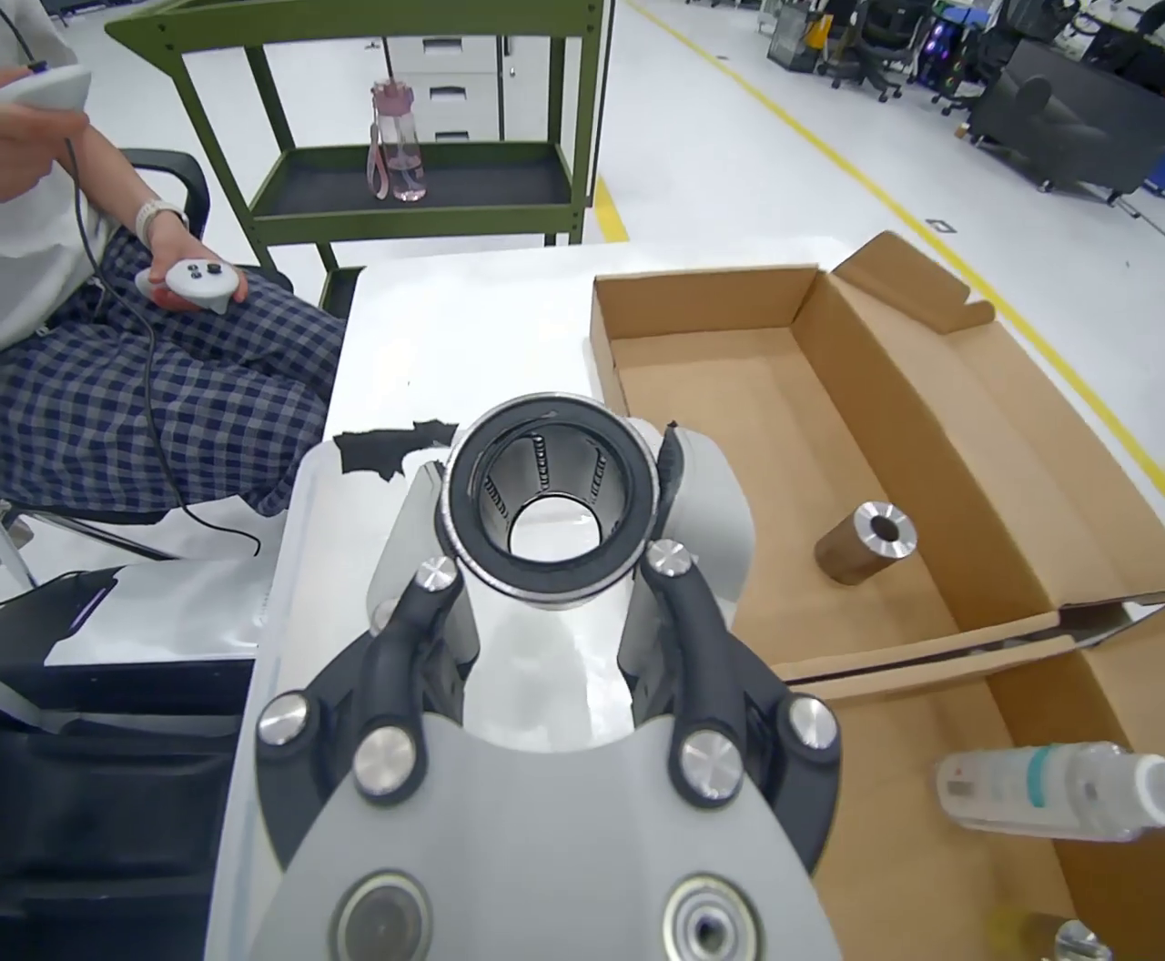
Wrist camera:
Give me the width of the short metal cylinder at (865,543), please.
A. 3.5 inches
B. 2.3 inches
C. 1.6 inches
C

From this vantage point, how far off is the short metal cylinder at (865,543)?
A. 10.0 inches
B. 20.3 inches
A

How far does the short metal cylinder at (865,543) extend at its longest?
A. 4.1 inches
B. 0.9 inches
C. 1.5 inches
D. 2.5 inches
D

